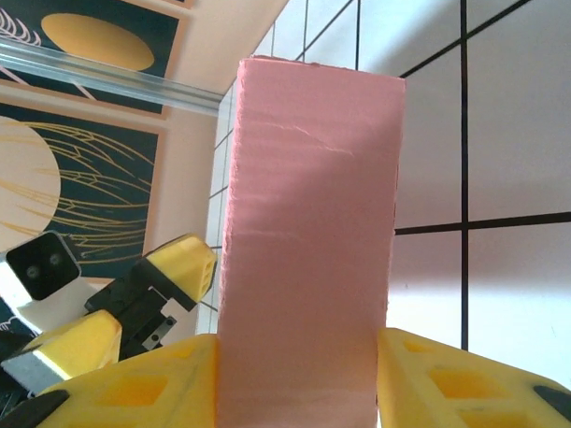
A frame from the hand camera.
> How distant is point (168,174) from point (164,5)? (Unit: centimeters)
about 34 cm
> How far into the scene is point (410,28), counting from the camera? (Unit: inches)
about 9 in
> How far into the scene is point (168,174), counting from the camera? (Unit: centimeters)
about 78 cm
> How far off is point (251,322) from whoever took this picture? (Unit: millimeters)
about 86 mm
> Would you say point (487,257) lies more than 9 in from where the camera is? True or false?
false
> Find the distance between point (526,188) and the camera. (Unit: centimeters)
about 15 cm
